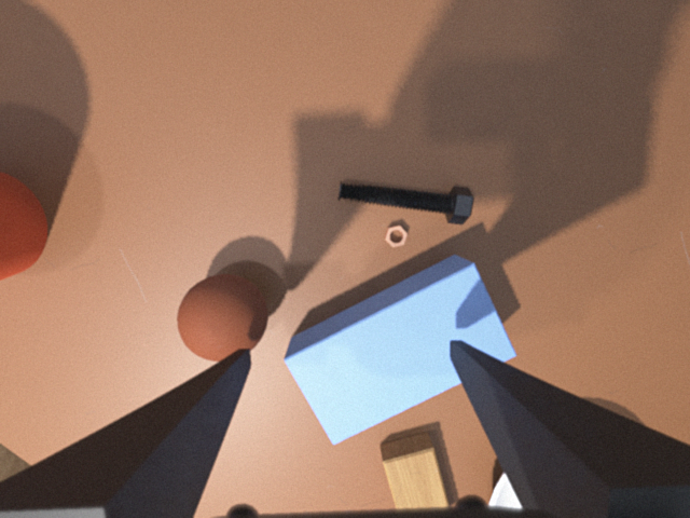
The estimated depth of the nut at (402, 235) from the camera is 18.0 centimeters.
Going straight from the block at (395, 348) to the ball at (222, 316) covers 7.6 centimeters.
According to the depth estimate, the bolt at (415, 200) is 16.9 centimeters from the camera.
